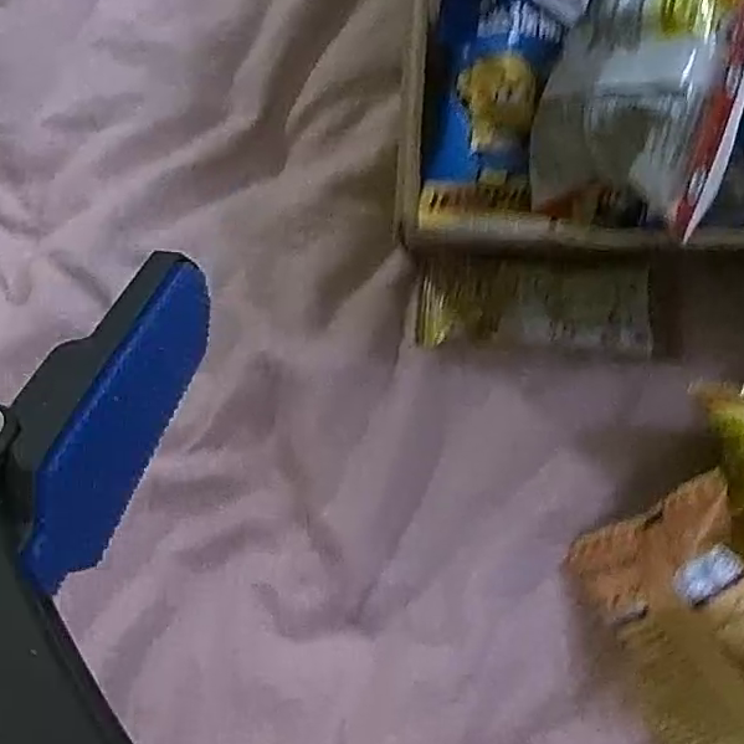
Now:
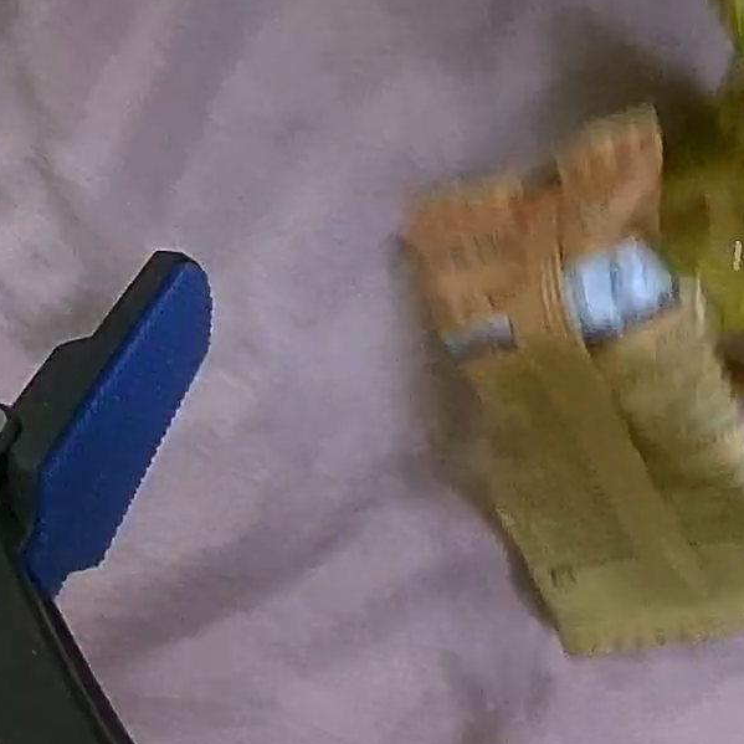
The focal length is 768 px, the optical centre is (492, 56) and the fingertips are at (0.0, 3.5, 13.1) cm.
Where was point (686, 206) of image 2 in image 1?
out of view
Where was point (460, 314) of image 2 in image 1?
[610, 603]
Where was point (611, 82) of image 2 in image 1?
[693, 457]
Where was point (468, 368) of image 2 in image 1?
[620, 633]
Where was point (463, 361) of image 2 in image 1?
[616, 630]
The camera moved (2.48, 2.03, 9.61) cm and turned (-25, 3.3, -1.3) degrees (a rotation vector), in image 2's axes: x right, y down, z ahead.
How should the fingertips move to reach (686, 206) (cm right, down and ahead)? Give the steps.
Same point in image 1: out of view, so can't triangulate
Depth ≈ 14.2 cm
Right of the camera ≈ 3.7 cm
Down from the camera ≈ 2.9 cm
Offset = (right, down, depth) - fingertips = (3.7, 2.9, 14.2) - (0.0, 3.5, 13.1) = (3.7, -0.6, 1.1) cm
Is that point where the fingertips would close? maybe
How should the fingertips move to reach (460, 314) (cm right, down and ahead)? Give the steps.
Same point in image 1: (610, 603)
Lens distortion: too large to triangulate
Depth ≈ 13.9 cm
Right of the camera ≈ -0.6 cm
Down from the camera ≈ 4.9 cm
Offset = (right, down, depth) - fingertips = (-0.6, 4.9, 13.9) - (0.0, 3.5, 13.1) = (-0.6, 1.4, 0.8) cm
Is that point where the fingertips would close? maybe
